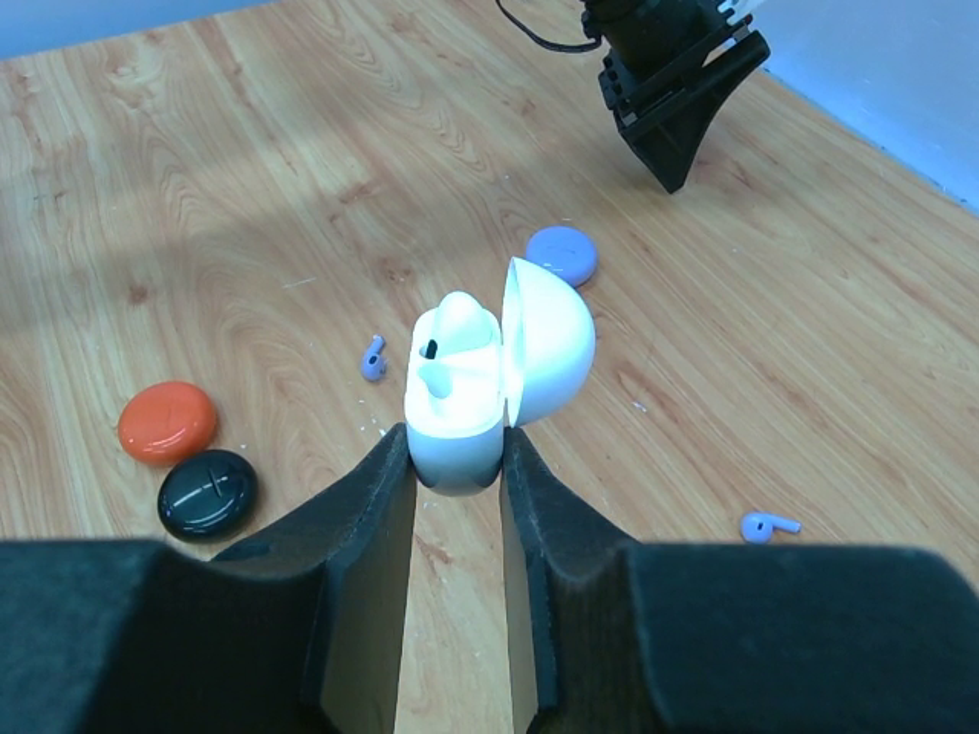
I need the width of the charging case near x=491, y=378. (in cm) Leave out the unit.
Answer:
4.7
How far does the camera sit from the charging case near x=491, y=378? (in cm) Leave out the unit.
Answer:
12.4
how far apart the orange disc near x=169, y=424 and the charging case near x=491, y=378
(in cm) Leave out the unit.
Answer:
25.8
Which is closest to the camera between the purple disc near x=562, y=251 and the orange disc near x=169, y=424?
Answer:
orange disc
